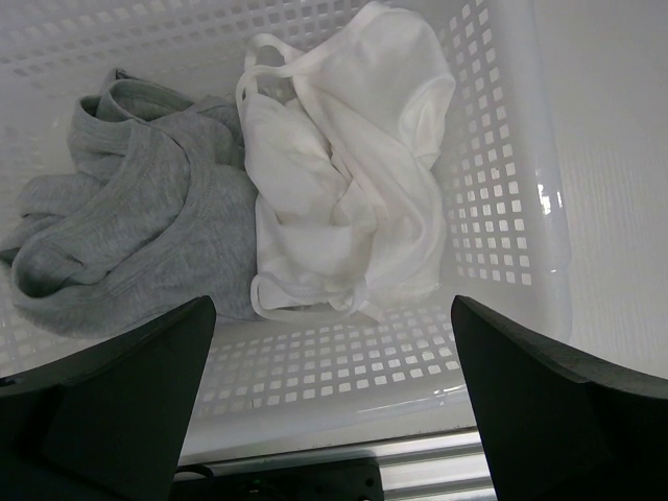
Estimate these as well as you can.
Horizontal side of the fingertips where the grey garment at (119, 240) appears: left
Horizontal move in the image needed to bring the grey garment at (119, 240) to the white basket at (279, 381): right.
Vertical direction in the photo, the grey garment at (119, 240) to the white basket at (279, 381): down.
